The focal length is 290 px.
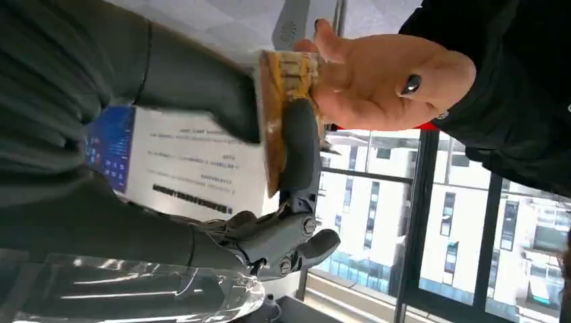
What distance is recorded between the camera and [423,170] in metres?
3.190

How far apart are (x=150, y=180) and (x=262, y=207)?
8.047 feet

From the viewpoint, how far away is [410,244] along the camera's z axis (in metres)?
3.165

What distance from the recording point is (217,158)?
3826mm

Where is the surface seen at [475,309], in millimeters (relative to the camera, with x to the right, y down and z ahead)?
(1853, 1428, 2823)

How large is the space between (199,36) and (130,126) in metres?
3.261

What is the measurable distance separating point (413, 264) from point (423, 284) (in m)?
0.254

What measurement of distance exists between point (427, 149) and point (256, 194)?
1.984m

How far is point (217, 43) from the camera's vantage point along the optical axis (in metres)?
2.950

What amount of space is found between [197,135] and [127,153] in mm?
2023

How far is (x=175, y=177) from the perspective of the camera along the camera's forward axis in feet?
14.258

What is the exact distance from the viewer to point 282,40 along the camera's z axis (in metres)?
1.346

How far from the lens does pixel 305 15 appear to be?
128.4 centimetres

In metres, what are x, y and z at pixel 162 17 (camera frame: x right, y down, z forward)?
(-1.061, -1.258, 2.486)

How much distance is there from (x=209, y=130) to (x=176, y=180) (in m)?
0.968

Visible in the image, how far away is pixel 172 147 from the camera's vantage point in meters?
4.461

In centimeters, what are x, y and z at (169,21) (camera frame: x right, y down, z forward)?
(-103.0, -125.5, 255.4)

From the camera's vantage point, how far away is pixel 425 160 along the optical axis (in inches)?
126.06
